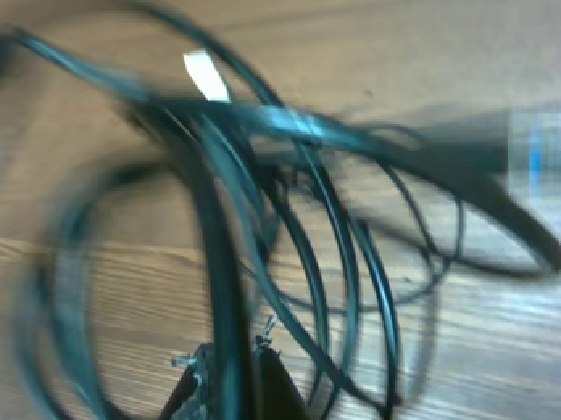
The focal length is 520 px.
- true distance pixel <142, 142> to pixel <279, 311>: 8.1 inches
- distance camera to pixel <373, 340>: 14.7 inches
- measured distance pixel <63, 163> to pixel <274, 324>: 10.9 inches
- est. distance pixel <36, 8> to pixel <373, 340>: 20.4 inches
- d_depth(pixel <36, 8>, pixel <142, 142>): 3.9 inches
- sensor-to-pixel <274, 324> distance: 15.6 inches
